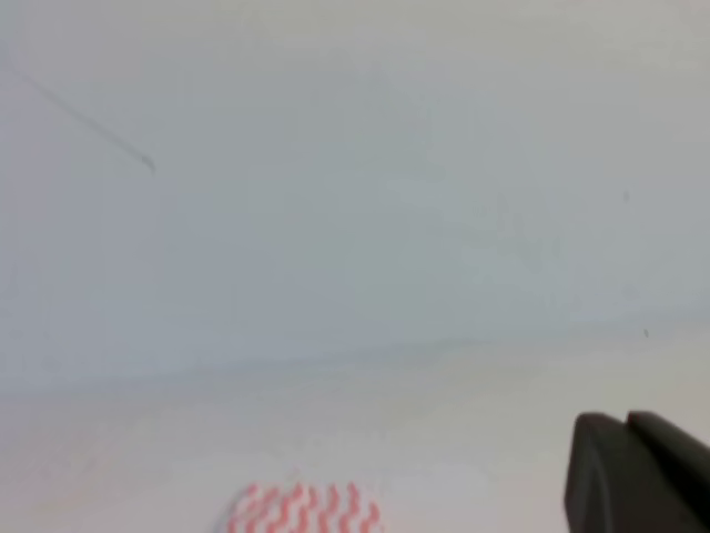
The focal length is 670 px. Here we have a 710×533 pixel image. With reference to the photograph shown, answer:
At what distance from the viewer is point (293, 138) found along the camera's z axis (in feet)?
1.666

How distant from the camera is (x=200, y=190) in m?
0.516

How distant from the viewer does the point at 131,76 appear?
47.8 centimetres

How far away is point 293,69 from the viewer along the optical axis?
493mm
